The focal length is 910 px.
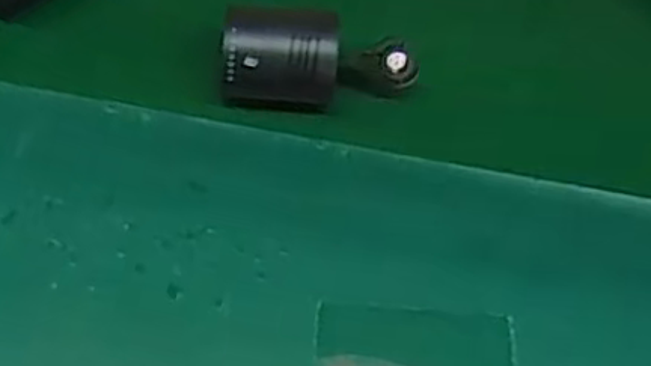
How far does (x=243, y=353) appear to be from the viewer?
46.2cm

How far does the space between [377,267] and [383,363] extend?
0.06m

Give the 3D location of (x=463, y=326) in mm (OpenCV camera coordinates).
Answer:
(72, 75, 484)

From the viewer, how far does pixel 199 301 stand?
475 millimetres

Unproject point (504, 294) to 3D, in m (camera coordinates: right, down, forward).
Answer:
(0.094, 0.059, 0.491)

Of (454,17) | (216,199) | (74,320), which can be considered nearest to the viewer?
(74,320)

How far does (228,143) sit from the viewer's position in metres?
0.53

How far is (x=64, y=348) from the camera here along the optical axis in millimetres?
453

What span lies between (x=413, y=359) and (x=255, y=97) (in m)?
0.18

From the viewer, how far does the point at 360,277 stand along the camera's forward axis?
1.633 feet

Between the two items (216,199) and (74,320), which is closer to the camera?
(74,320)

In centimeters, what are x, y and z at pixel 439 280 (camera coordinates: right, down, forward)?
(6.1, 5.3, 49.8)

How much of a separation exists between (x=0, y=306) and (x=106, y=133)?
114 millimetres

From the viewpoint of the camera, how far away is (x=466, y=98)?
45.45 inches

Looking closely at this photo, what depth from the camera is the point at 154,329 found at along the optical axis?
18.21 inches

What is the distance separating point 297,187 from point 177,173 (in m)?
0.07

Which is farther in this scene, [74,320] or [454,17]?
[454,17]

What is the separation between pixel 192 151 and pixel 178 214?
4.0cm

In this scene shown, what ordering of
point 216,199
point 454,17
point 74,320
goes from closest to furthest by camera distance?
point 74,320, point 216,199, point 454,17

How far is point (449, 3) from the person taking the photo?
1.14m

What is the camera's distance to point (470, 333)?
0.48 m

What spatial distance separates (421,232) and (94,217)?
0.591ft

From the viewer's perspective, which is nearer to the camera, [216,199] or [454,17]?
[216,199]
